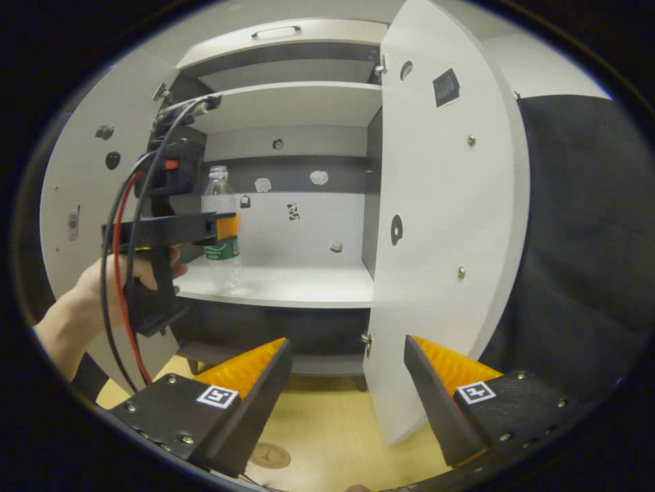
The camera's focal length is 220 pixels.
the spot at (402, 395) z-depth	21 cm.
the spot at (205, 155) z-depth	55 cm.
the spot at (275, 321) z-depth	62 cm.
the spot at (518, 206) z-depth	8 cm.
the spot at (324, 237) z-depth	62 cm.
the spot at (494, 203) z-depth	10 cm.
